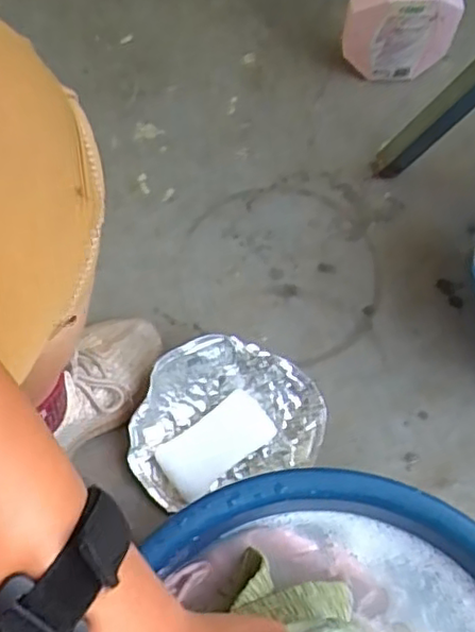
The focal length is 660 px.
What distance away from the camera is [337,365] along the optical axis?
0.700 metres

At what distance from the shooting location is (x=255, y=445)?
2.109 feet

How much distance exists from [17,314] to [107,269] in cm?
45.2

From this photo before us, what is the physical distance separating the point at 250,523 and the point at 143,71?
615 millimetres

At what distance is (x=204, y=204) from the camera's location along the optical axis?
78.2cm

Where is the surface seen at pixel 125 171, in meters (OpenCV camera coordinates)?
(-0.135, -0.174, 0.801)

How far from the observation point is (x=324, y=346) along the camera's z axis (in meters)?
0.709

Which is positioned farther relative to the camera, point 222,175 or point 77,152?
point 222,175

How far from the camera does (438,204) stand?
2.618 feet

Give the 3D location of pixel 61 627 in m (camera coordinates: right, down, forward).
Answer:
(-0.060, 0.106, 0.220)

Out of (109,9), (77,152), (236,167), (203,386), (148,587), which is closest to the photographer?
(148,587)

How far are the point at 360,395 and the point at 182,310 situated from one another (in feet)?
0.683

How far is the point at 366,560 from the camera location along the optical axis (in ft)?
1.751

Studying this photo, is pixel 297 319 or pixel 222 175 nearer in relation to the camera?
pixel 297 319

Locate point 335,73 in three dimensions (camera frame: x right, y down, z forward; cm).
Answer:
(13.0, -32.4, 90.7)

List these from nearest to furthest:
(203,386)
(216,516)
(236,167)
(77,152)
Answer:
1. (77,152)
2. (216,516)
3. (203,386)
4. (236,167)

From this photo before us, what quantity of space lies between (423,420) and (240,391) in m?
0.187

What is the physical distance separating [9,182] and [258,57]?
0.721 m

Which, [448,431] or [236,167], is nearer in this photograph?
[448,431]

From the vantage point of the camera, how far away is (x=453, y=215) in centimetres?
79.0

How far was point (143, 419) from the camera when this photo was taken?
622mm

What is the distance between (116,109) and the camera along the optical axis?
0.855 metres

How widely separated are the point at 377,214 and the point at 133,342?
333 millimetres
